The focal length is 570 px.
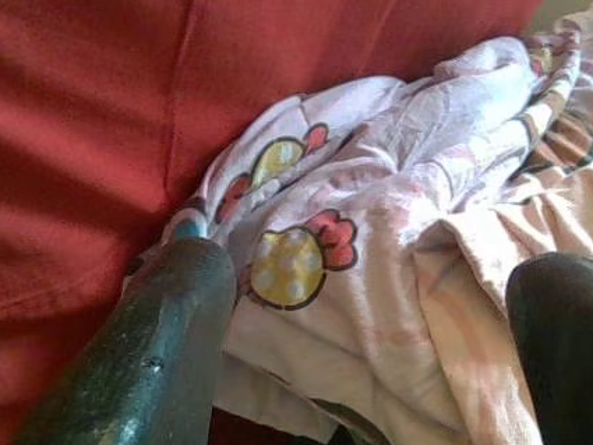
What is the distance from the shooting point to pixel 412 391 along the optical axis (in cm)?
38.8

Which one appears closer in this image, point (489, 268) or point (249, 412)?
point (489, 268)

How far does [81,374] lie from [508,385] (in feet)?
1.14

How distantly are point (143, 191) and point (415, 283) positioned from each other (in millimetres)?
210

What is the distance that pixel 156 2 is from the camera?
30.8cm

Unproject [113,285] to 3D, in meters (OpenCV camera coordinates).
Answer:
(-0.139, 0.048, 0.438)

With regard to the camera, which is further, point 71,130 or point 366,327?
point 366,327

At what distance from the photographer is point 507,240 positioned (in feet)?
1.33

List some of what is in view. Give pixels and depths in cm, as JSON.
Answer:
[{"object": "red pillow", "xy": [38, 119], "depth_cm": 30.7}]

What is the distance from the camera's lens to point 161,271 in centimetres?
8.7

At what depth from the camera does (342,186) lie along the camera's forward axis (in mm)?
467

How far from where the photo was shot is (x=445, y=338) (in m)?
0.39

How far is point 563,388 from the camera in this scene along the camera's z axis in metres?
0.08

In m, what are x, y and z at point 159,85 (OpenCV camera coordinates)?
(-0.086, -0.086, 0.366)

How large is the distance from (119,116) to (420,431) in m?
0.29

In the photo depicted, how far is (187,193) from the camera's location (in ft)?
1.56

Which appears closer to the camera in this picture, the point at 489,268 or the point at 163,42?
the point at 163,42

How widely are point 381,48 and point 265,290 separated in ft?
0.97
